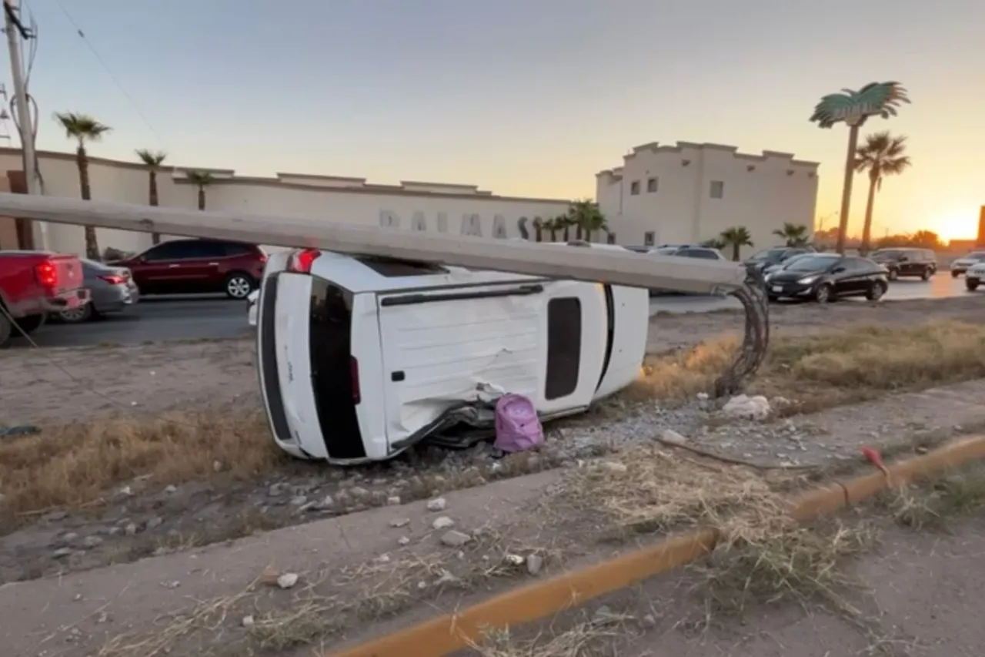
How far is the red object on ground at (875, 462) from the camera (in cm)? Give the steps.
Opposite edges: (861, 450), (888, 472)
Real span ≈ 24.2 cm
Span in the image = √((888 - 861)² + (472 - 450)²) = 35 px
Focal length ≈ 610 px
Depth = focal length × real span / span in the image = 610 × 24.2 / 35 = 421.8 cm
